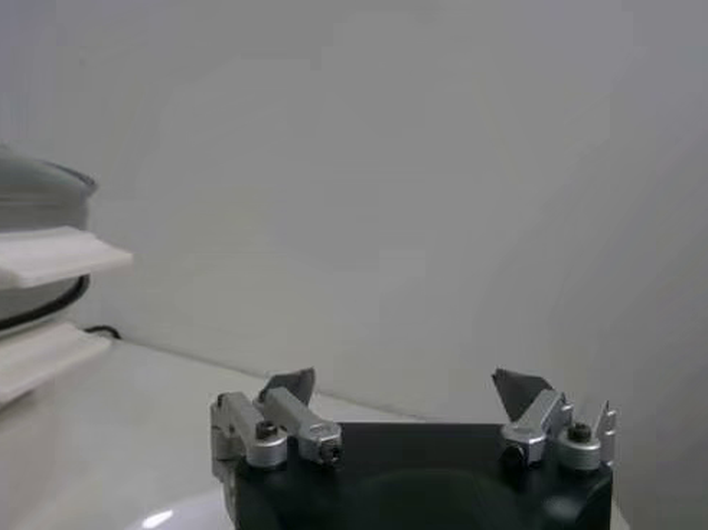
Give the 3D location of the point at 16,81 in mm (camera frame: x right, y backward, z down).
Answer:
(-410, -600, -224)

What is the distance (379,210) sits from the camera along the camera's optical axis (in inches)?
21.24

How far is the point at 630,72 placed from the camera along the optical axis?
0.47 metres

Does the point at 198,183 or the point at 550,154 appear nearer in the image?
the point at 550,154

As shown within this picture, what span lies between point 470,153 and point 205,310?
0.37 metres

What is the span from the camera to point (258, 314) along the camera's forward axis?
0.59 m

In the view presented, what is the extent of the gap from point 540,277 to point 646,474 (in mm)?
266

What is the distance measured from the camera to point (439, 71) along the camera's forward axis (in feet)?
1.66

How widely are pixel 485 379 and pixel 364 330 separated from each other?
15.4cm

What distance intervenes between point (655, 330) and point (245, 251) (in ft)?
1.56

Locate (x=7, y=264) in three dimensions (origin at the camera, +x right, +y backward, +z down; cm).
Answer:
(-15.4, -22.0, 0.0)

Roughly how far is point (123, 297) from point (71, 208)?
14.05 inches

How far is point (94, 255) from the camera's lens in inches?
10.51

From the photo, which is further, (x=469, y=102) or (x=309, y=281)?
(x=309, y=281)

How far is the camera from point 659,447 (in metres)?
0.52

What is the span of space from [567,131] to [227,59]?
38.9 centimetres

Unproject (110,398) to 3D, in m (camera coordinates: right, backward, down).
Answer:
(-0.245, -0.491, 0.135)

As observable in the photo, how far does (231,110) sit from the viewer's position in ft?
1.83

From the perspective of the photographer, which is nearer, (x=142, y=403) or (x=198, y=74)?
(x=142, y=403)

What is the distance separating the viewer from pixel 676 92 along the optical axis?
18.11 inches

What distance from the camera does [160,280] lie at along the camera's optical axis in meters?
0.60
